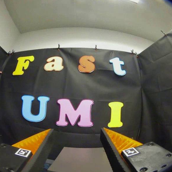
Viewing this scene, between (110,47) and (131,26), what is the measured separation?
1.370 metres

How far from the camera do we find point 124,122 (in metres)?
0.854

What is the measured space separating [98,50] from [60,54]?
501 millimetres

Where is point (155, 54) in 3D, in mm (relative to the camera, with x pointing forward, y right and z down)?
(870, 855, -441)

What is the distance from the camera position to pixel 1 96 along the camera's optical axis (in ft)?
2.772

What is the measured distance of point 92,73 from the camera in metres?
1.050

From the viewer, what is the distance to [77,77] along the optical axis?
1.020 meters

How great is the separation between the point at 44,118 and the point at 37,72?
1.956ft

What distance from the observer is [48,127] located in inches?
31.05

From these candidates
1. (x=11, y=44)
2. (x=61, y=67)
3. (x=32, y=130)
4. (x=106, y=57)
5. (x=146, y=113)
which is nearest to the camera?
(x=32, y=130)

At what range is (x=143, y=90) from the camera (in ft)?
3.160

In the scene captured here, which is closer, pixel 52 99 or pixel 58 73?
pixel 52 99

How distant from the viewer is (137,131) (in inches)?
32.24

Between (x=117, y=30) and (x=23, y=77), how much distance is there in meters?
2.346

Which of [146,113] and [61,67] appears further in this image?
[61,67]

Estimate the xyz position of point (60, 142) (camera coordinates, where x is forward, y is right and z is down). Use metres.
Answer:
(0.740, -0.230, 0.617)

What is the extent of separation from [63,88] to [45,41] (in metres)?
1.350

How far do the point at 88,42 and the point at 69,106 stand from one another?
1.391 meters

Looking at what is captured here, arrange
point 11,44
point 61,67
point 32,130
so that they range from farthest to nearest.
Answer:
point 11,44 > point 61,67 > point 32,130

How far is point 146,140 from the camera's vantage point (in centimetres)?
66.5

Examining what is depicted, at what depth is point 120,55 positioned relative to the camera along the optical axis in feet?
3.891

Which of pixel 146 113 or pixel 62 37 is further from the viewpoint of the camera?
pixel 62 37

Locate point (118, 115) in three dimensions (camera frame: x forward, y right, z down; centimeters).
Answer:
(88.1, 33.3, 33.1)
